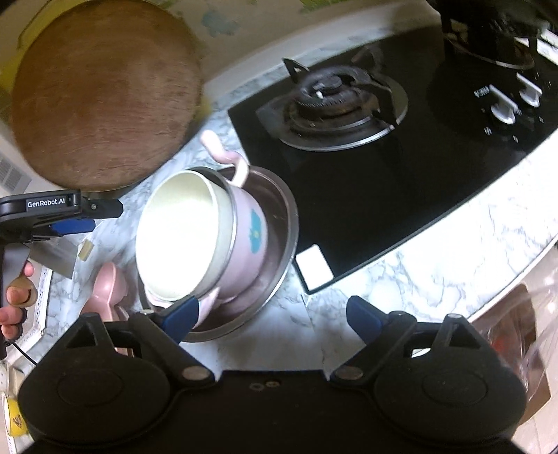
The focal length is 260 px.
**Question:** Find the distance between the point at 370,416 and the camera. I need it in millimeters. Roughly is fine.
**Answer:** 42 mm

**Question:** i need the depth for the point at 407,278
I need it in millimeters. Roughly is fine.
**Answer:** 197 mm

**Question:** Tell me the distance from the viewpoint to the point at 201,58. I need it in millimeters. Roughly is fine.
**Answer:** 440 mm

